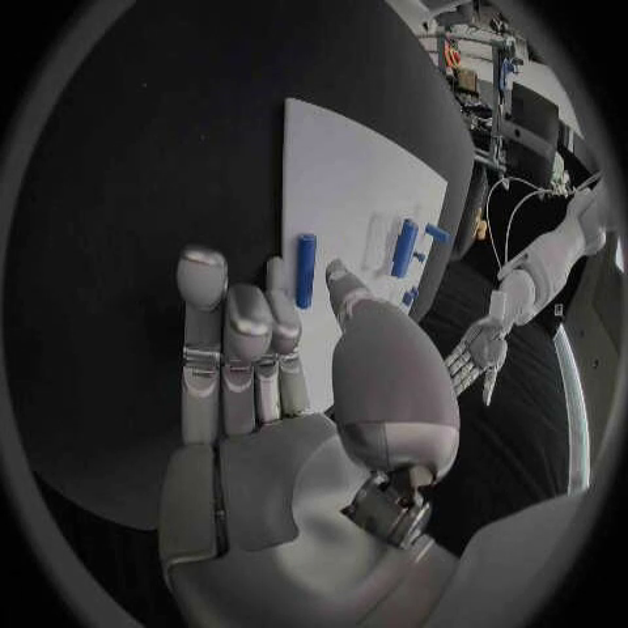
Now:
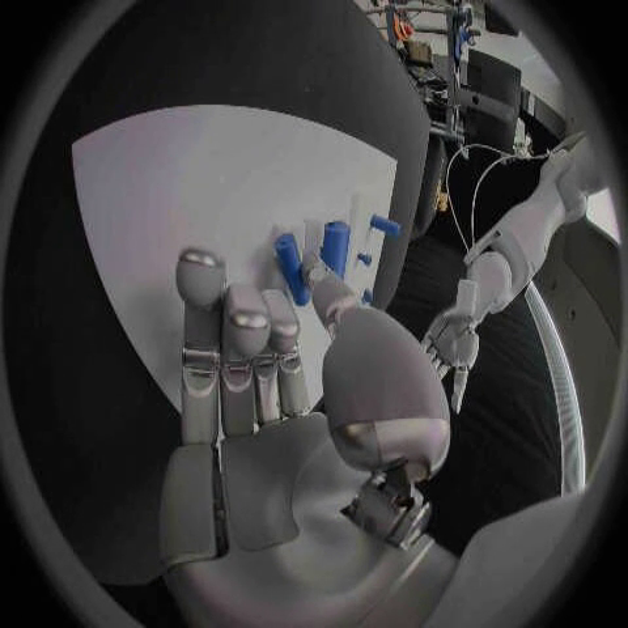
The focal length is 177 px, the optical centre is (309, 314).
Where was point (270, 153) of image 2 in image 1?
[378, 159]
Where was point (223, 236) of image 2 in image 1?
[348, 202]
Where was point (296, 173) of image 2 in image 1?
[388, 177]
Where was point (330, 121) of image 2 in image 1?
[408, 145]
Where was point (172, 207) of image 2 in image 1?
[329, 169]
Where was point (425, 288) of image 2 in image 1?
[458, 313]
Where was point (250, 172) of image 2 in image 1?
[367, 167]
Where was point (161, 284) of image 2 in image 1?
[310, 215]
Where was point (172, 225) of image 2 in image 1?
[326, 180]
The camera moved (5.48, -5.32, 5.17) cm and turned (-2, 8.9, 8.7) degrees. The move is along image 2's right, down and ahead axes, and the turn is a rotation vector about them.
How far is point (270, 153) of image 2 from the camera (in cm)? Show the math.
Match in image 1: (378, 159)
Lens distortion: too large to triangulate
Depth ≈ 10.1 cm
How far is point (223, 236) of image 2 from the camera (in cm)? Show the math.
Match in image 1: (348, 202)
Lens distortion: too large to triangulate
Depth ≈ 10.1 cm
